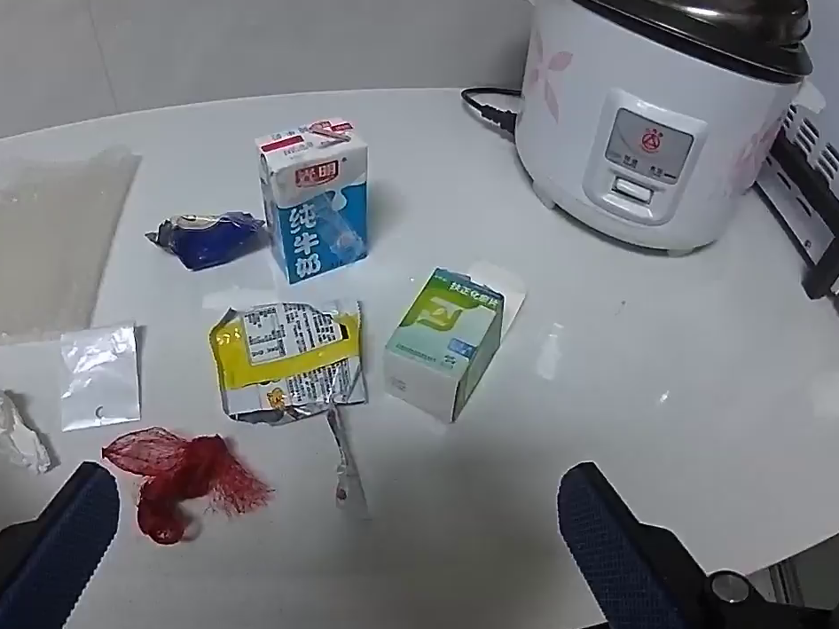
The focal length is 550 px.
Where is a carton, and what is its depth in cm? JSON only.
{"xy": [317, 167], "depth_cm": 33.3}
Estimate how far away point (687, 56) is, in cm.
26.2
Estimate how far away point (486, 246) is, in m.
0.424
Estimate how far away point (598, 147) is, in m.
0.351
